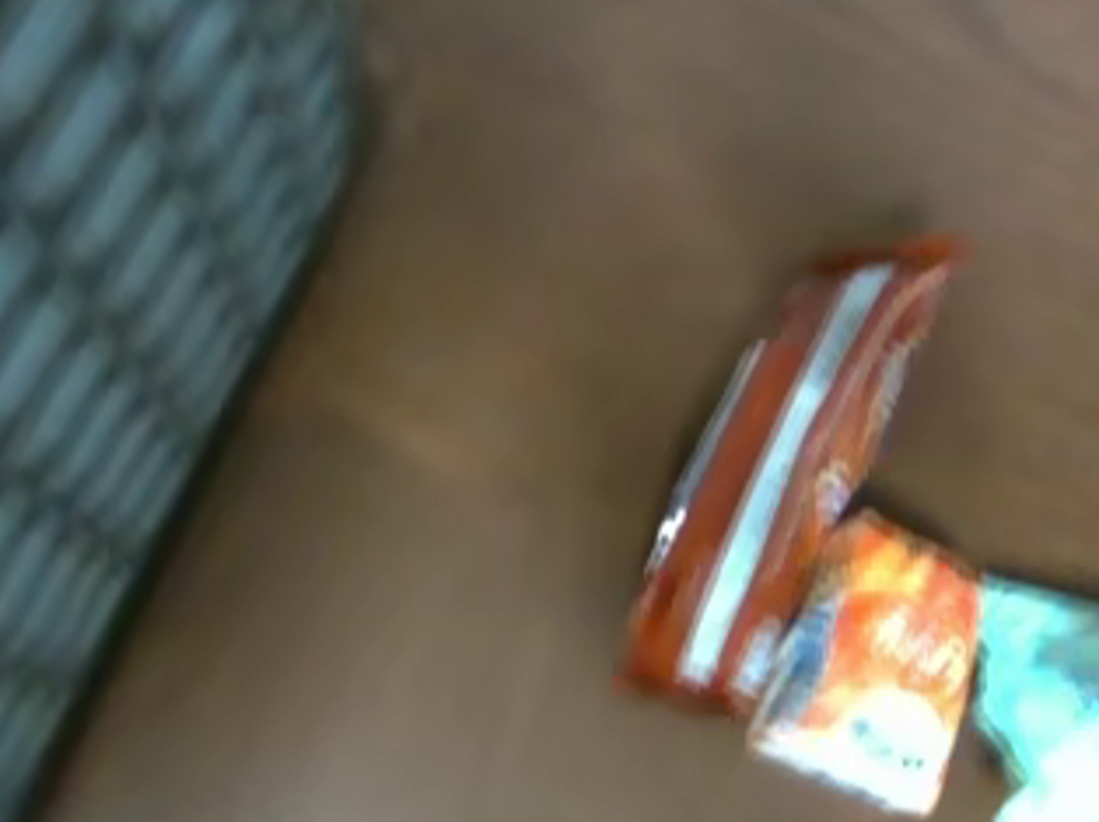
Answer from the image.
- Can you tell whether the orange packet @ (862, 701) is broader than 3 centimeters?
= Yes
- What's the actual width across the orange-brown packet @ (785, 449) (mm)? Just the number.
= 49
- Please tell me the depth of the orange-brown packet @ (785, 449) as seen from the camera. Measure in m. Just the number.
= 0.346
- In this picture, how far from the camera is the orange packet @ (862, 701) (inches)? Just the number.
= 12.9
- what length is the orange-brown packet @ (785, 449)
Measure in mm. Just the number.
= 154
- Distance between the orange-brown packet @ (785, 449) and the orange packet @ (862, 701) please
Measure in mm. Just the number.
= 78
